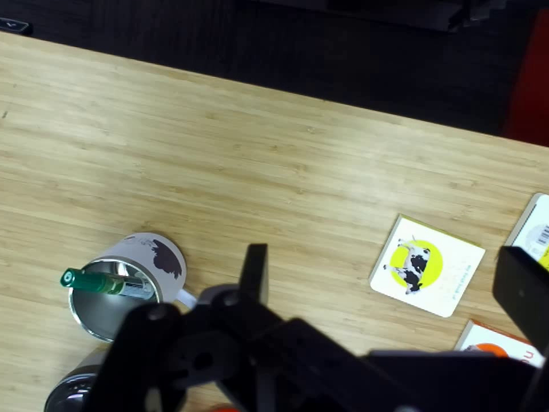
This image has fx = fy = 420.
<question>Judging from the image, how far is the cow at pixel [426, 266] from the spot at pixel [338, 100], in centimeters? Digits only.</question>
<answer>80.5</answer>
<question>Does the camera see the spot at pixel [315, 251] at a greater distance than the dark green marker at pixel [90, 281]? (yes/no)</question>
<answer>yes</answer>
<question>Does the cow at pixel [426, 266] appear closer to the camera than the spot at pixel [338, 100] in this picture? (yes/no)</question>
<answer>yes</answer>
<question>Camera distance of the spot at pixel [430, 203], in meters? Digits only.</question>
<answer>0.443</answer>
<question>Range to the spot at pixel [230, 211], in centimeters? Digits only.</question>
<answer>46.9</answer>
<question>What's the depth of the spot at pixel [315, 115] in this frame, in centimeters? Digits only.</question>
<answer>43.6</answer>
